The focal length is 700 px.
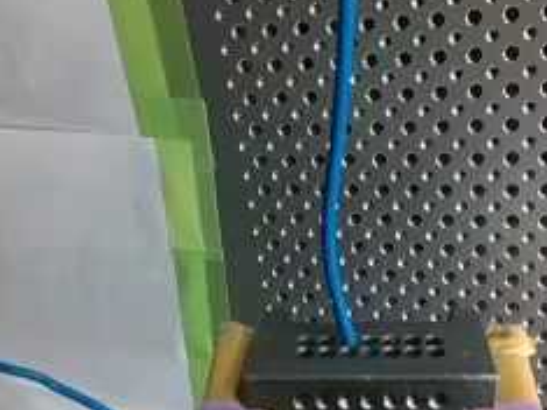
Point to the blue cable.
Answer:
(336, 159)

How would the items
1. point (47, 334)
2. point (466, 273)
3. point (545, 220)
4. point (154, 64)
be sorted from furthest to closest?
point (47, 334), point (154, 64), point (466, 273), point (545, 220)

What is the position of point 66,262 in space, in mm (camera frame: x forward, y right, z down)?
(568, -159, 45)

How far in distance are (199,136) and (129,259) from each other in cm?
12.3

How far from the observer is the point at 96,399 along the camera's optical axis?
0.618m

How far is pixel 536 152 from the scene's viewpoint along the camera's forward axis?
0.391 m

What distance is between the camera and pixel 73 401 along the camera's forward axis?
635 millimetres

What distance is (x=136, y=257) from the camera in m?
0.534

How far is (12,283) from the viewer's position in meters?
0.606

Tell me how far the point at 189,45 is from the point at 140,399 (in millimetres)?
300

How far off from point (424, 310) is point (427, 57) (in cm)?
16.7

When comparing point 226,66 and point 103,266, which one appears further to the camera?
point 103,266

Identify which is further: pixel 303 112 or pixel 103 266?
pixel 103 266

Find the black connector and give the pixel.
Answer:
(366, 369)

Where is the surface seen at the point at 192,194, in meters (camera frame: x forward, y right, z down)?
(0.491, -0.055, -0.007)

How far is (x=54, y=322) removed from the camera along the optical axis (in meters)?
0.608

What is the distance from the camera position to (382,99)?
41.5 centimetres

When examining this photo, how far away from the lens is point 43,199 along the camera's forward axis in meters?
0.549

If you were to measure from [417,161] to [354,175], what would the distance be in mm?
42
